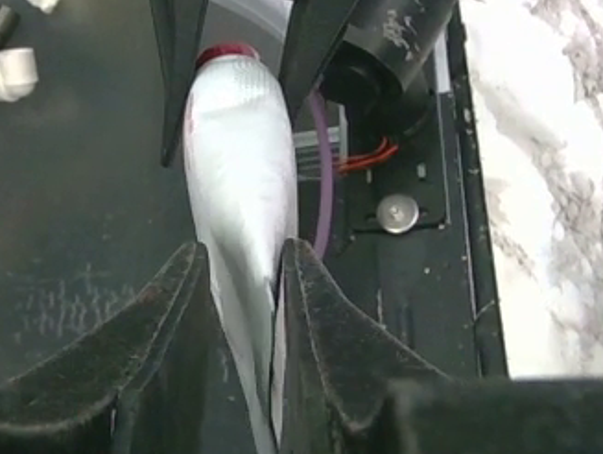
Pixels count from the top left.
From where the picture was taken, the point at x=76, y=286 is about 23.1 inches away.
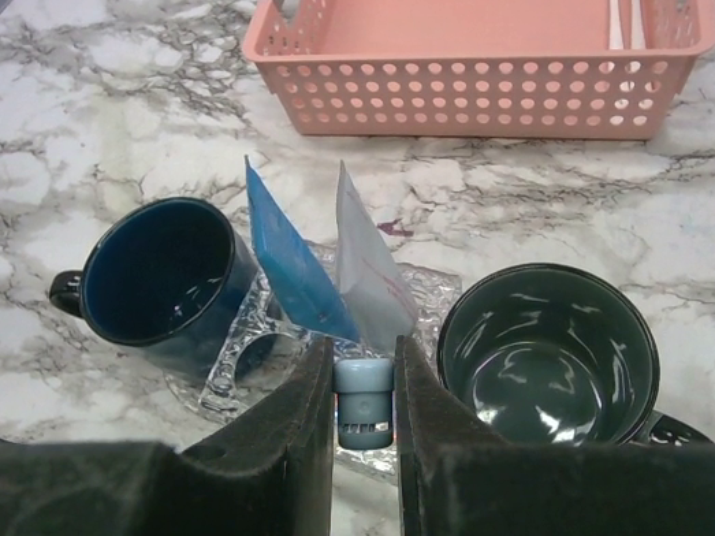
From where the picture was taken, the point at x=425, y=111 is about 14.9 inches away.
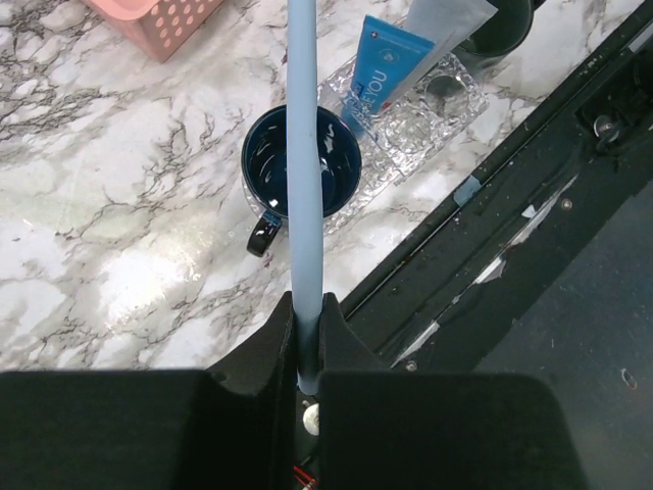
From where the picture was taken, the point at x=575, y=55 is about 17.4 inches away.
